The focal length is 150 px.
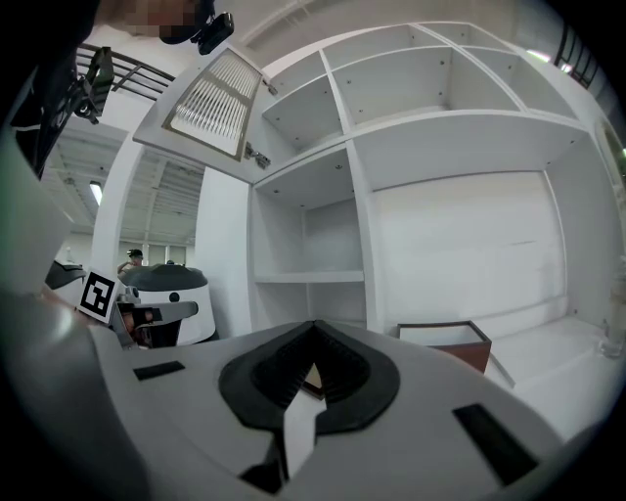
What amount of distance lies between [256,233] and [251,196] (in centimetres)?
10.6

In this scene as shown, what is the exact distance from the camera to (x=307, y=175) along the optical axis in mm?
334

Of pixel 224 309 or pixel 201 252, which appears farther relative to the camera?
pixel 201 252

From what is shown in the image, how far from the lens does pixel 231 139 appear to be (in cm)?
31.8

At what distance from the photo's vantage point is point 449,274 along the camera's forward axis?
32.7 cm

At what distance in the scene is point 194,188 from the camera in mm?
2136

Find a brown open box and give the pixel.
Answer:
[445,338]

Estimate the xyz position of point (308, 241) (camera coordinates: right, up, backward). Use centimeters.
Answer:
(-2.3, 3.0, -55.0)

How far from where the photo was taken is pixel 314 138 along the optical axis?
1.858 feet

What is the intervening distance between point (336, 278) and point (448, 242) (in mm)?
360

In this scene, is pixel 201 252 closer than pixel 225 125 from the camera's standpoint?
No

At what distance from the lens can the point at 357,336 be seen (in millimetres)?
81

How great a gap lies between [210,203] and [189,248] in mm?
5271

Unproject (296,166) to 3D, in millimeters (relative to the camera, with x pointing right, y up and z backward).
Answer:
(-40, 183, -302)

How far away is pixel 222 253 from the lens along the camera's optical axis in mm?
944

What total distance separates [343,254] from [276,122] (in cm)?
56.9

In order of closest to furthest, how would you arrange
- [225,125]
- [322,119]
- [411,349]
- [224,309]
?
[411,349]
[225,125]
[322,119]
[224,309]

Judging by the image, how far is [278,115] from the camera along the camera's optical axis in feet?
1.430
